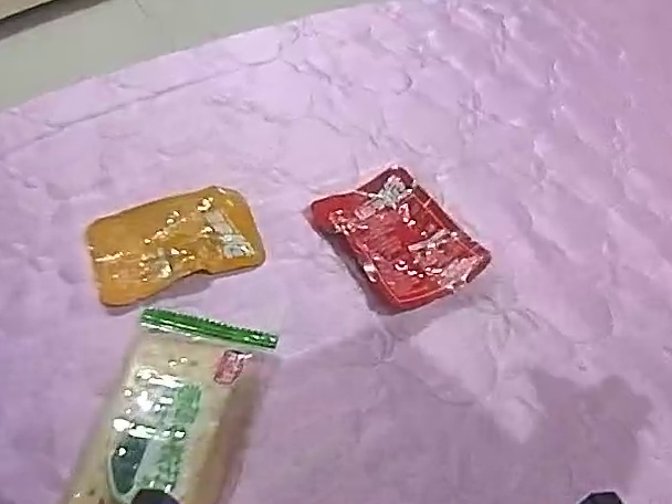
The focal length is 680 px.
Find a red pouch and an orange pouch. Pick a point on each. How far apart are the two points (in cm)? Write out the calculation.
Red pouch: at (401, 252), depth ≈ 33.2 cm
Orange pouch: at (174, 243), depth ≈ 33.3 cm
Difference in the image plane ≈ 11.5 cm
Depth difference = 33.3 − 33.2 = 0.1 cm
Straight-line distance = √(difference in the image plane² + depth difference²) = √(11.5² + 0.1²) = 11.5 cm
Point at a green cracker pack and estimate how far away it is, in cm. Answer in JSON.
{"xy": [158, 429], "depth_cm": 26.1}
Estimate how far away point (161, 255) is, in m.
0.328
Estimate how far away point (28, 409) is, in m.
0.276
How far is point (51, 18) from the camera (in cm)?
129.6
